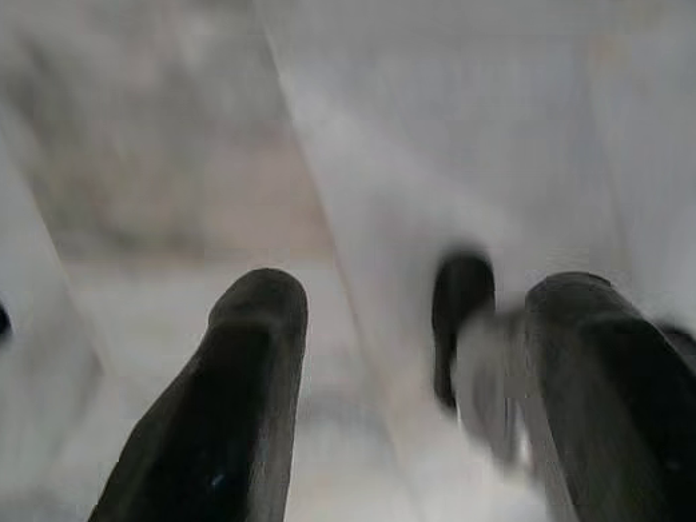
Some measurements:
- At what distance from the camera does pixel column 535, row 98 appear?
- ~59 centimetres
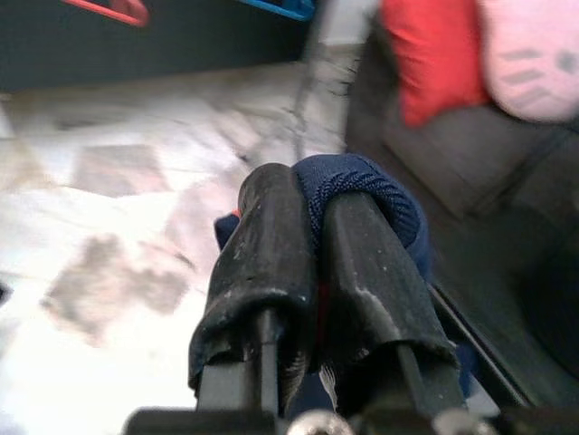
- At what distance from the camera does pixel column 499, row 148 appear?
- ~85 centimetres
